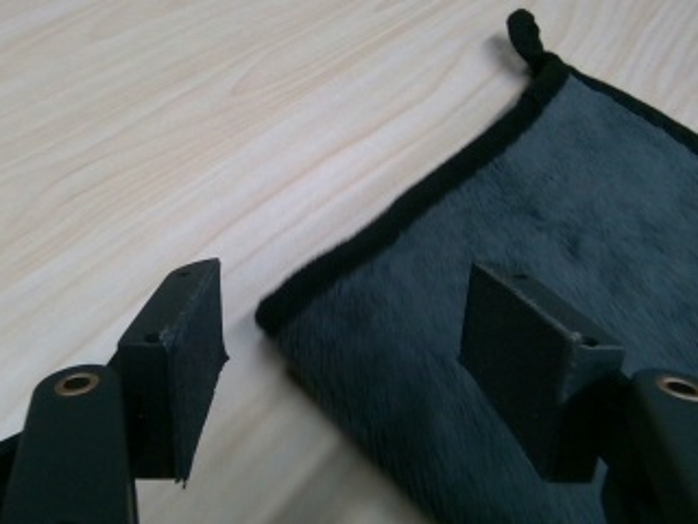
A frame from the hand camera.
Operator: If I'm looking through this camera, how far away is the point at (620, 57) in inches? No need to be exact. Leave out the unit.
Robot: 10
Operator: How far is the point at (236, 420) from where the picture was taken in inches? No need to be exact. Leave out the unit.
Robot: 5
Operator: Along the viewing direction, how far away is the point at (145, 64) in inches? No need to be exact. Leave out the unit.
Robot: 8
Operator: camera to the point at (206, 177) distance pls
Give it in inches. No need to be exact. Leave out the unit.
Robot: 7
